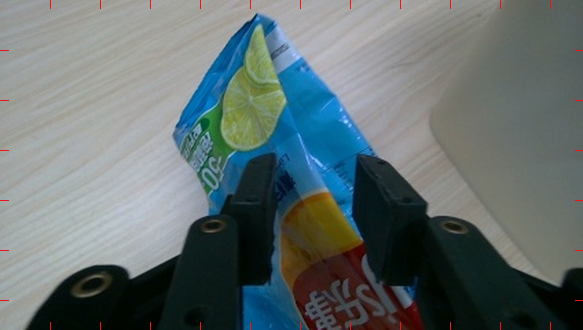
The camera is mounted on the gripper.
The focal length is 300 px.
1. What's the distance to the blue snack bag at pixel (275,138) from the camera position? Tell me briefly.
That's 11 cm.
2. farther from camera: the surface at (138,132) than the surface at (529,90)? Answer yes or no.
Yes
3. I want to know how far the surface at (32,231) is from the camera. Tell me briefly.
About 19 cm.
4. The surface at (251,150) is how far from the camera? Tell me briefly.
Maybe 12 cm.
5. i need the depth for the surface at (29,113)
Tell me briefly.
Its depth is about 23 cm.
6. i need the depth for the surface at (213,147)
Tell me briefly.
Somewhere near 15 cm.
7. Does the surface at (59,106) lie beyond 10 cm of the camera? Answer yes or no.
Yes
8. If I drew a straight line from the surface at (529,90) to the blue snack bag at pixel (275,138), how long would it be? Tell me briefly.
Roughly 12 cm in a straight line.
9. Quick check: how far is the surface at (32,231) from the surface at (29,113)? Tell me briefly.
Roughly 10 cm in a straight line.
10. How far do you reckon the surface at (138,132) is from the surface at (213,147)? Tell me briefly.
Looks like 11 cm.
